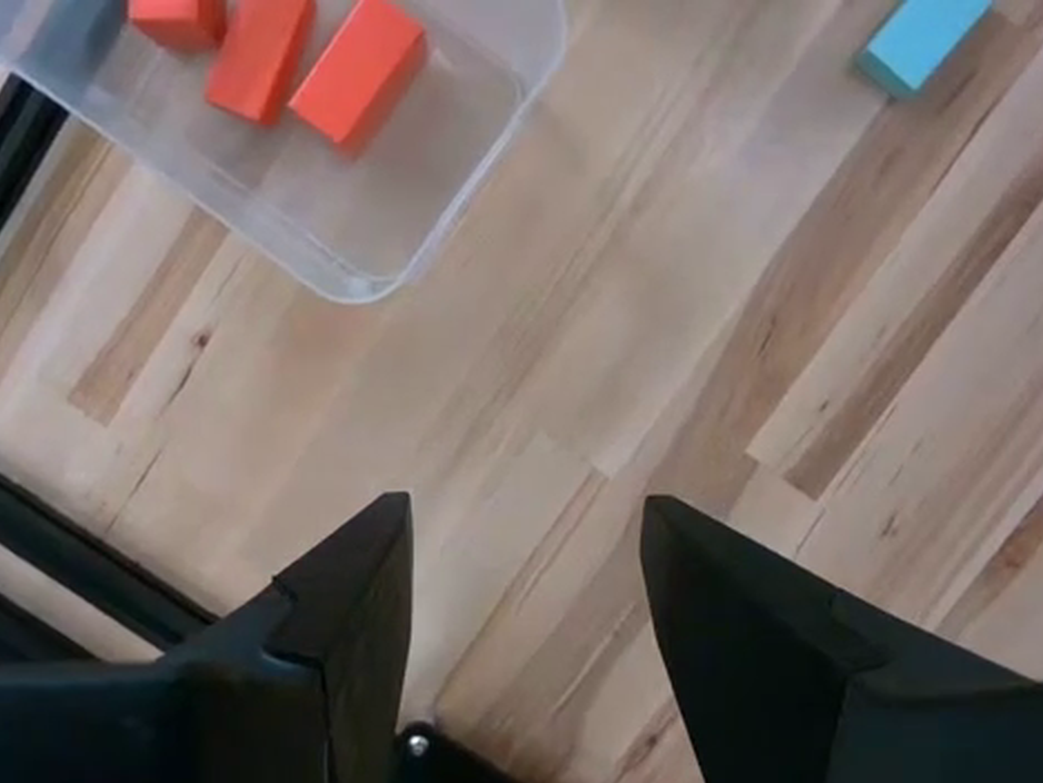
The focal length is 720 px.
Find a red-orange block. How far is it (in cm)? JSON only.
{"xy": [374, 56], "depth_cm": 30.4}
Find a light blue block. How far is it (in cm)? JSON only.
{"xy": [892, 63], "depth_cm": 31.5}
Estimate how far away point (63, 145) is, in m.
0.342
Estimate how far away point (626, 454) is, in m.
0.352
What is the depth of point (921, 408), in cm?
34.6
